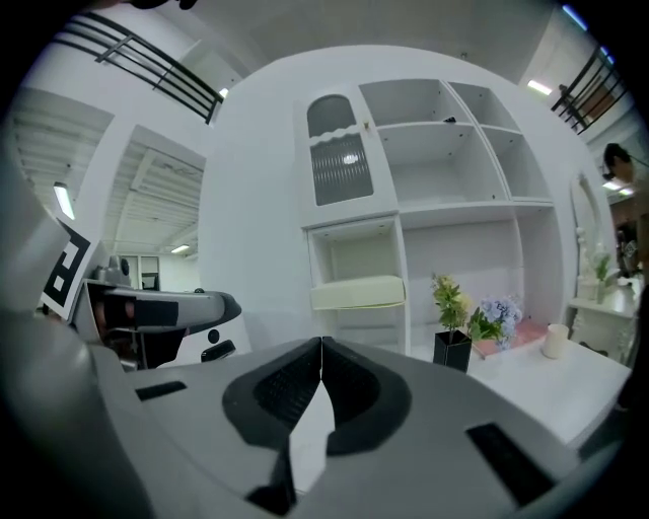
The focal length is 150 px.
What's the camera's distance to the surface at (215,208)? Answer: 1.018 m
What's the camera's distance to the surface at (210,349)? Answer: 0.433 m
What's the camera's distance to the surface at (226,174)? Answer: 0.992 m
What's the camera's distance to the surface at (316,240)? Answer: 0.506 m
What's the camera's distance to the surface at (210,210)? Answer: 1.042 m
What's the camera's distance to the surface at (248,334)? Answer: 0.873 m
